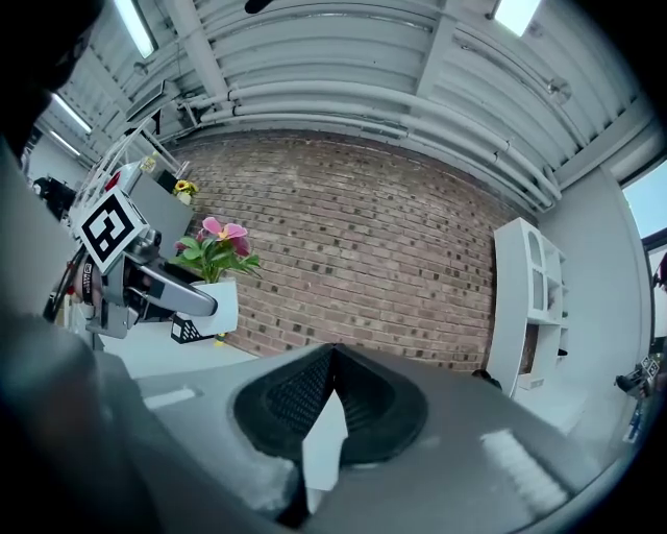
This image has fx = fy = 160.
nearer the camera, the flowers at [214, 251] or the surface at [399, 191] ... The flowers at [214, 251]
nearer the camera, the surface at [204, 155] or the surface at [313, 255] ... The surface at [313, 255]
the surface at [366, 369] distance to camera ... 7.5 cm
estimated 3D distance, the flowers at [214, 251] to the surface at [338, 173] ... 111.7 cm
3D distance between the surface at [371, 178] and the surface at [313, 255] ... 70.6 cm
depth reading for the surface at [371, 178] ... 104.7 cm
